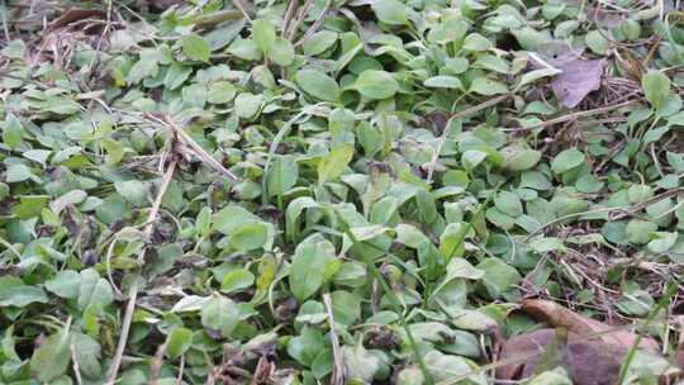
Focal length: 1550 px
Could you estimate how far the green leaf at 309,267 is from the camera in millimetres? Leave out the unit. 575
Work out how far the brown dead leaf at 583,324 is from the camera's viewpoint. Use millimetres. Leave out the unit. 581
